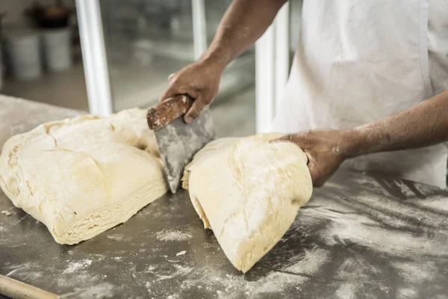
**Question:** Are the camera and the cut dough piece seen at (249, 192) separated by more than 2000 mm? Write 1 for yes and 0 for no.
**Answer:** 0

**Question:** In terms of distance from the camera, by what margin does the dough cutter seen at (178, 135) exceed the surface at (296, 176)?
**Answer:** 174 mm.

**Question:** The dough cutter seen at (178, 135) to the wooden handle seen at (168, 111), how far?
**Answer:** 60 mm.

**Question:** Roughly how far is the surface at (296, 176) from the cut dough piece seen at (249, 192) in the actual scene?
**Answer:** 78 mm.

**Question:** Tell me how far into the scene the wooden handle seen at (168, 111) sits, measured from the camera.
**Answer:** 1258 mm.

**Question:** Range to the surface at (199, 243)?
**Answer:** 1155 mm.

**Question:** How far is the surface at (199, 243) from the surface at (414, 223)?
**Answer:** 356 mm.

